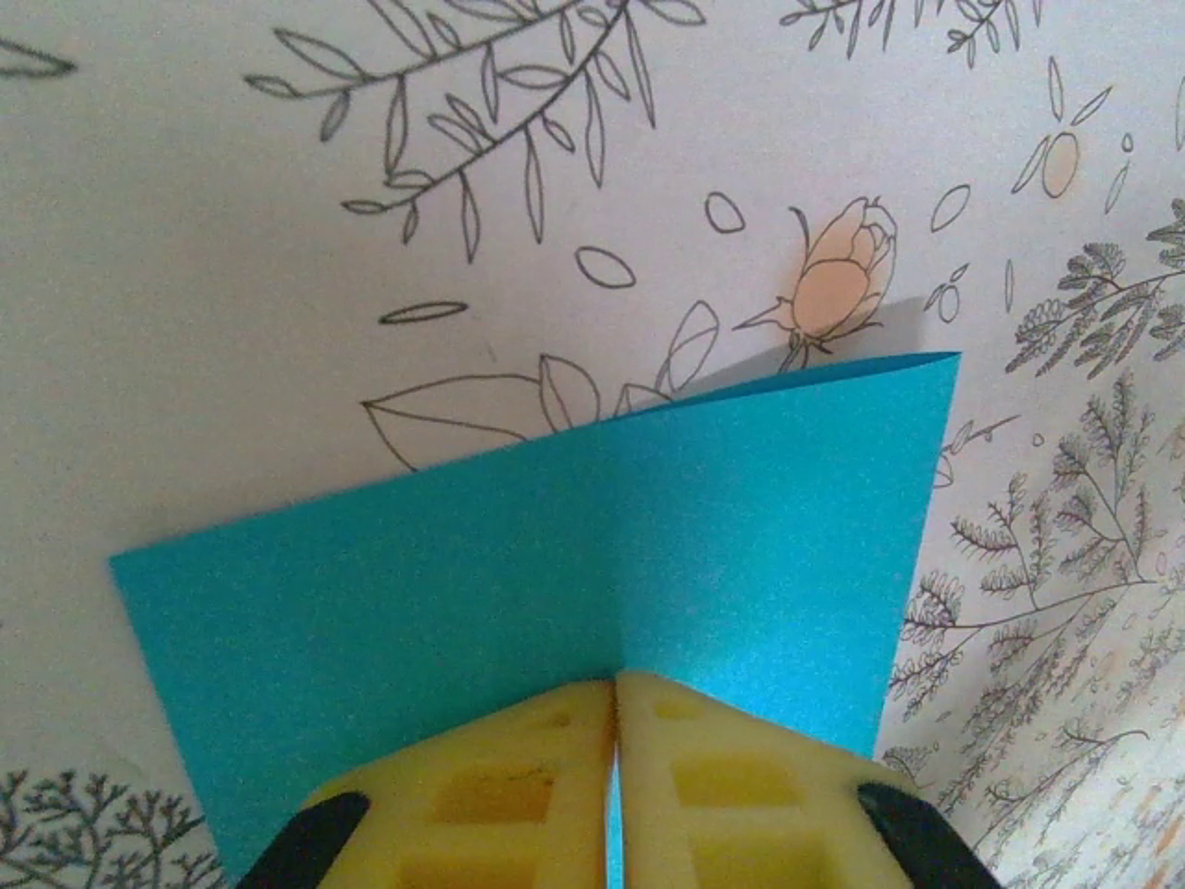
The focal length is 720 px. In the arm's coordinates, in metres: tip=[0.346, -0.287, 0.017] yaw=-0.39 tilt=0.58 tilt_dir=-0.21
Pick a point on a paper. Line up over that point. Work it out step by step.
Paper: at (556, 575)
Where the gripper would land: (611, 708)
Error right in the image ≈ -0.009 m
Error up in the image ≈ 0.024 m
Image right, in the arm's axes = (cos(yaw), sin(yaw)) = (cos(-0.39), sin(-0.39)) = (0.925, -0.380)
Image up, in the arm's axes = (-sin(yaw), cos(yaw)) = (0.380, 0.925)
Move = error right × image right + error up × image up = -0.009 × (0.925, -0.380) + 0.024 × (0.380, 0.925) = (0.001, 0.026) m
New position = tip + move = (0.346, -0.287) + (0.001, 0.026) = (0.347, -0.261) m
Length of the move = √(0.001² + 0.026²) = 0.026 m
Lined up before the move (within 0.02 m)? 0.026 ≥ 0.02, so no
